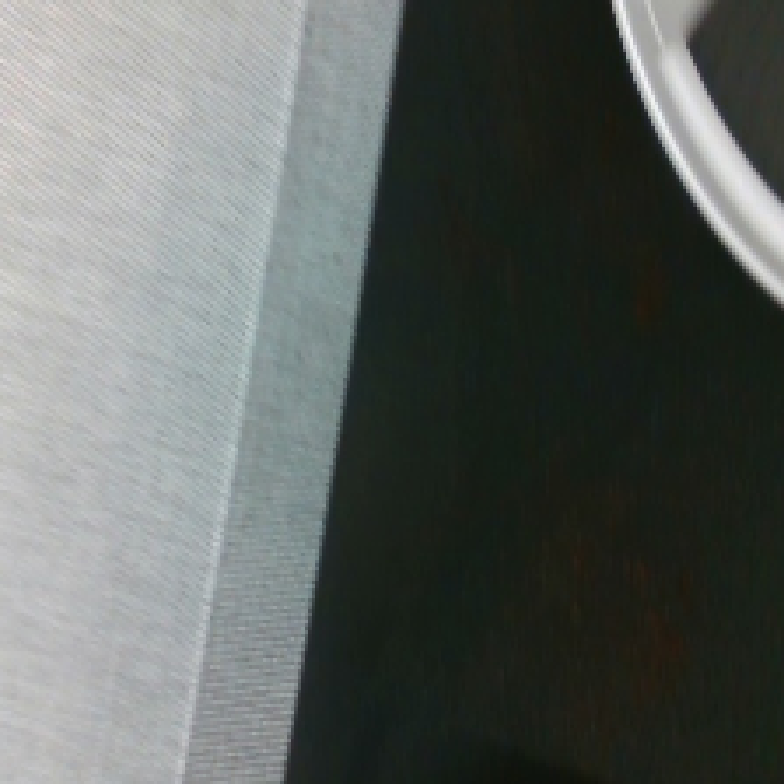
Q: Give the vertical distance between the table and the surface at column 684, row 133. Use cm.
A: 1.9
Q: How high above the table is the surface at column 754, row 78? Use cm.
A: 1.9
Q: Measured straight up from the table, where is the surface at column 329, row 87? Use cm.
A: 0.0
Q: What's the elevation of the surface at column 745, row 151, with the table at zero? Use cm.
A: 2.1
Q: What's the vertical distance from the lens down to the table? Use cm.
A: 37.4
